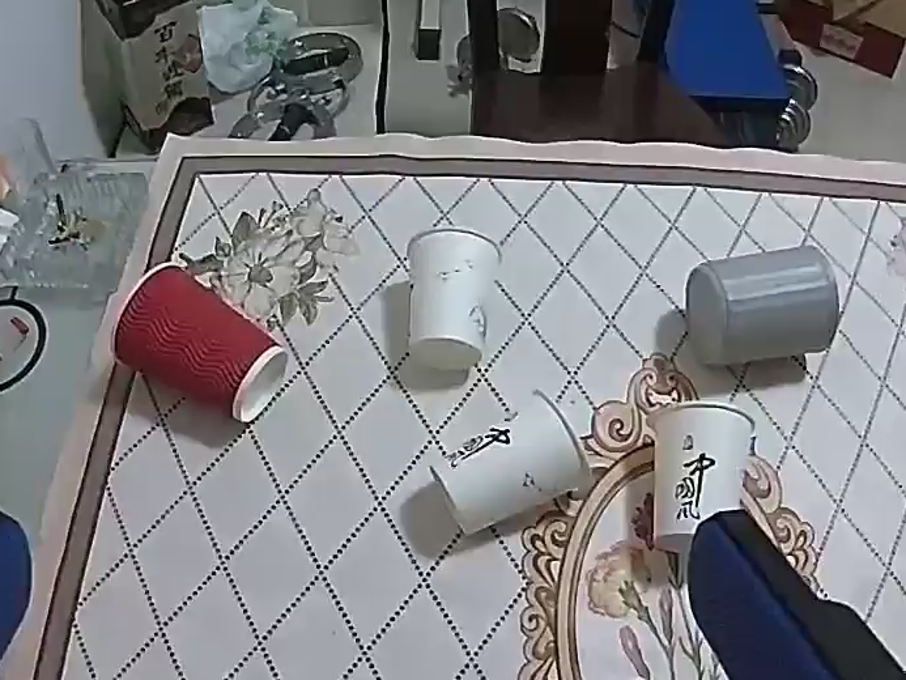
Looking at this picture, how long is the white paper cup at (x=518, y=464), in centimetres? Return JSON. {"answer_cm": 9}
